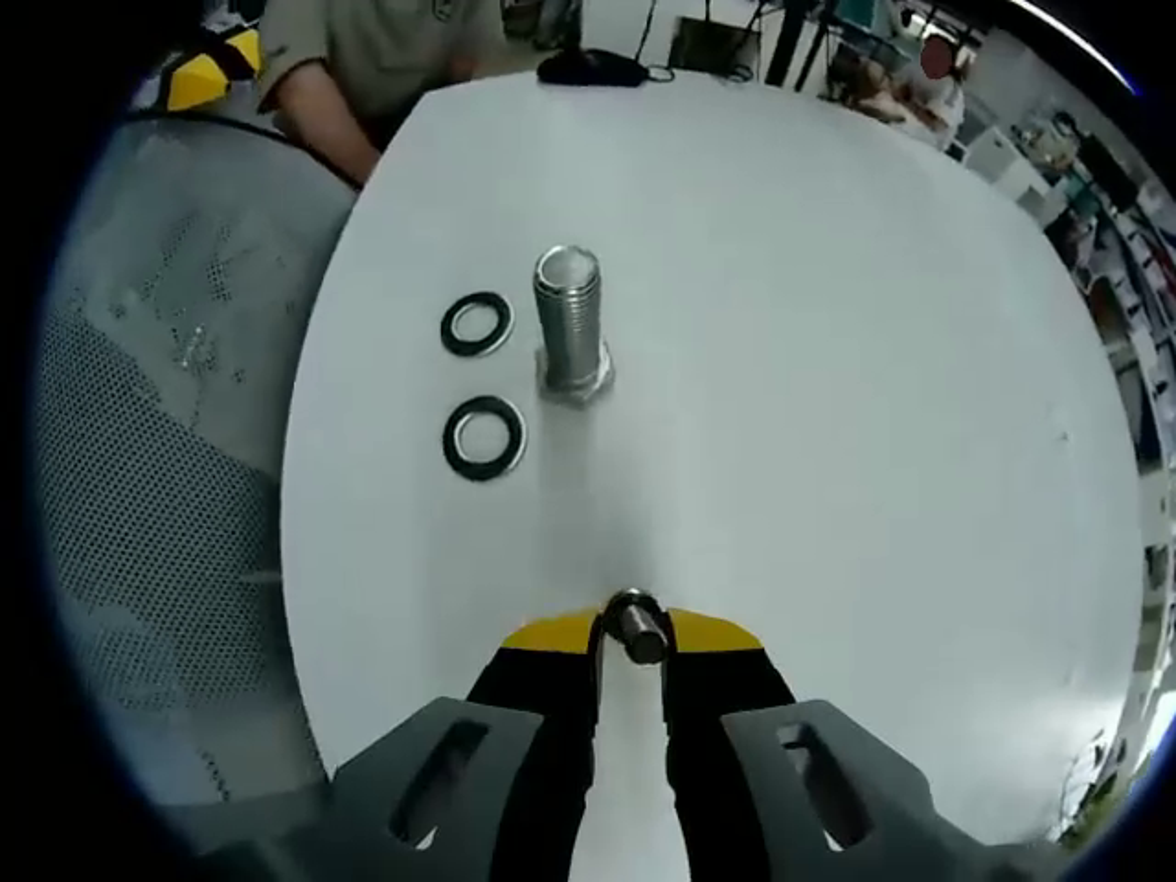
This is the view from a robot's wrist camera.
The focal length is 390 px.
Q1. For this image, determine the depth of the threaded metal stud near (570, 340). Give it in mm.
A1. Roughly 121 mm from the viewpoint.

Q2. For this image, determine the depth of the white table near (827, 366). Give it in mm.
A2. Roughly 174 mm from the viewpoint.

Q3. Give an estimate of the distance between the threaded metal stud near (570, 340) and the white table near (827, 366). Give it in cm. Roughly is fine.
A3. They're about 13 cm apart.

